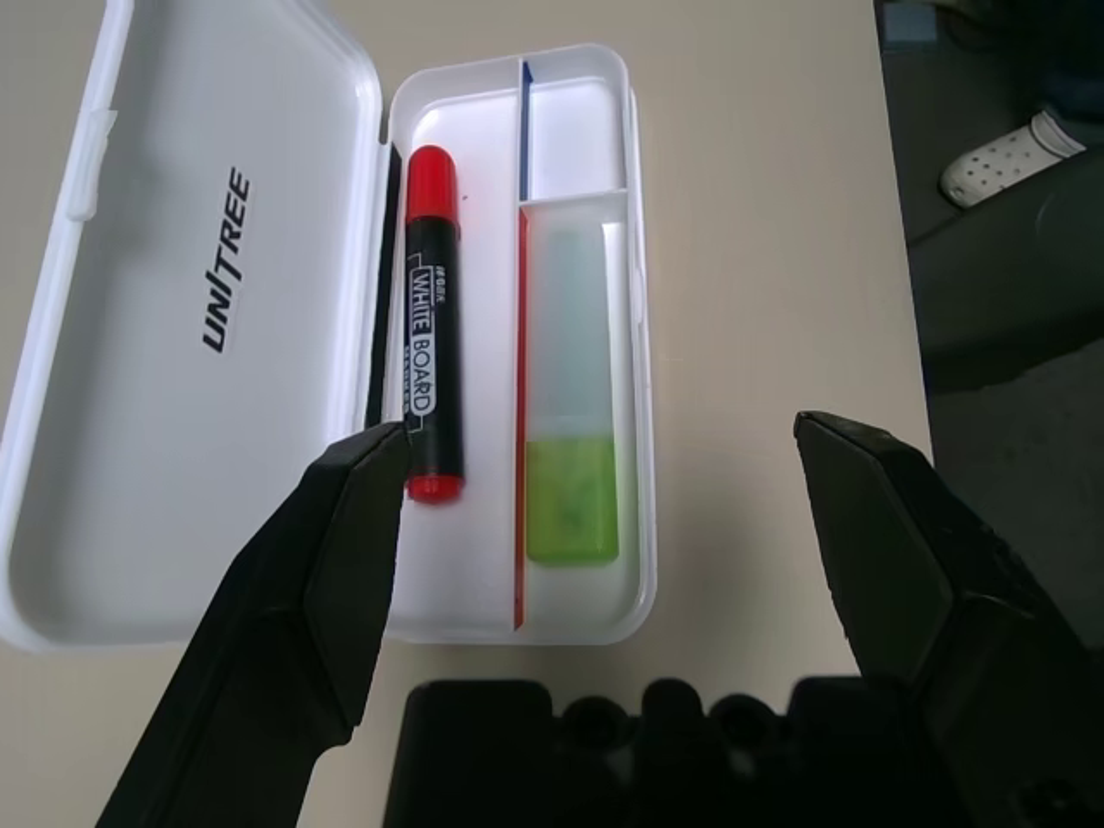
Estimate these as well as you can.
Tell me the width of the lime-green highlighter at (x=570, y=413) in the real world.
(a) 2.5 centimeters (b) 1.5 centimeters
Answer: a
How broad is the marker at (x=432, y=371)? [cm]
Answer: 1.6 centimeters
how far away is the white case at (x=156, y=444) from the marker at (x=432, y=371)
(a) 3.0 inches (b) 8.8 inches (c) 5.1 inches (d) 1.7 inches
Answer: a
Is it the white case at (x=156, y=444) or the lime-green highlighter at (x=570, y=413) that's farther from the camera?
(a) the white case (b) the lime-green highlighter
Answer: b
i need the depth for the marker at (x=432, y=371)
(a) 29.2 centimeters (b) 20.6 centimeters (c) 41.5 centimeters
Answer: b
